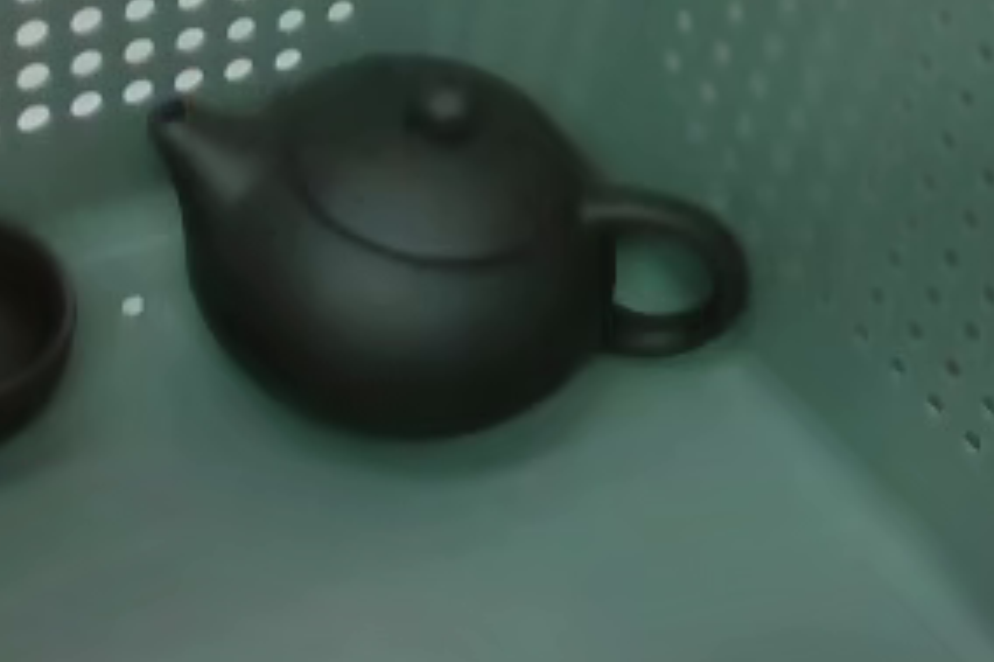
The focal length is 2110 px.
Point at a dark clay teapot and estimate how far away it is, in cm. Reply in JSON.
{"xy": [400, 232], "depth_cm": 39.1}
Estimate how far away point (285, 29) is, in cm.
41.8
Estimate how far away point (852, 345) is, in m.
0.41
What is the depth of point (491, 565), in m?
0.39
